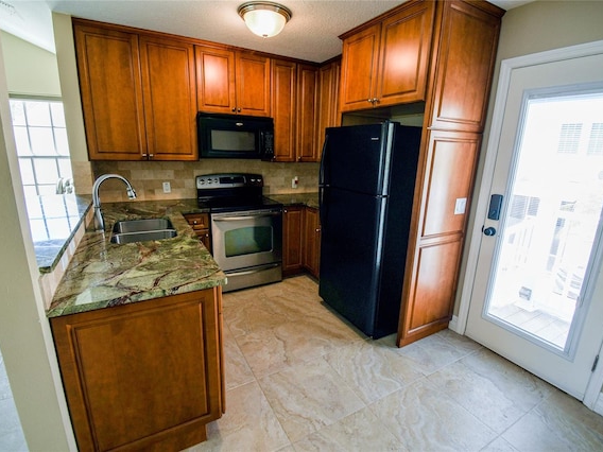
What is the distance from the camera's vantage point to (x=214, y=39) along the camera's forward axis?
279 cm

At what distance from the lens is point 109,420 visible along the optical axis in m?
1.29

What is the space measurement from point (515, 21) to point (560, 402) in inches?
97.5

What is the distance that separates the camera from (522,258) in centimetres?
212

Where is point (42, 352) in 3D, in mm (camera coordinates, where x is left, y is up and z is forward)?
(911, -448, 1057)

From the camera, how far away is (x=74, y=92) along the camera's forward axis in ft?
8.09

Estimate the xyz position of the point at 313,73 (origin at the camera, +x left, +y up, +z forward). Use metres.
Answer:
(-0.14, 1.74, 3.41)

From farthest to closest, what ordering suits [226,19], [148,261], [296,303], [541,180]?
1. [296,303]
2. [226,19]
3. [541,180]
4. [148,261]

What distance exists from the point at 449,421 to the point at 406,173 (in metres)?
1.56

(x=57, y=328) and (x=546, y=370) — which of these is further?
(x=546, y=370)

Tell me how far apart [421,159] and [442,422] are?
63.8 inches

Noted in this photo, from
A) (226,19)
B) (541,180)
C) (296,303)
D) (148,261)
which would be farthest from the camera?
(296,303)

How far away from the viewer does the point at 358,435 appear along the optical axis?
1.60m

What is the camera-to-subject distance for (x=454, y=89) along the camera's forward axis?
6.53 feet

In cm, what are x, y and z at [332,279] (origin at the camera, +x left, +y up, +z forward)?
(-29, -49, 274)

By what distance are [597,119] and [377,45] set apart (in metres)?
1.46

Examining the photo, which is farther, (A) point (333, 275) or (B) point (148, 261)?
(A) point (333, 275)

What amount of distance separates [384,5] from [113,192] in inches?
113

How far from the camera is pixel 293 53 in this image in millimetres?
3101

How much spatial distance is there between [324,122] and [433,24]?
1.71 meters

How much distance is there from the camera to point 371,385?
6.38 feet

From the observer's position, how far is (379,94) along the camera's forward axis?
7.42 feet

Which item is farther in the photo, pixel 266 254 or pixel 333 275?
pixel 266 254
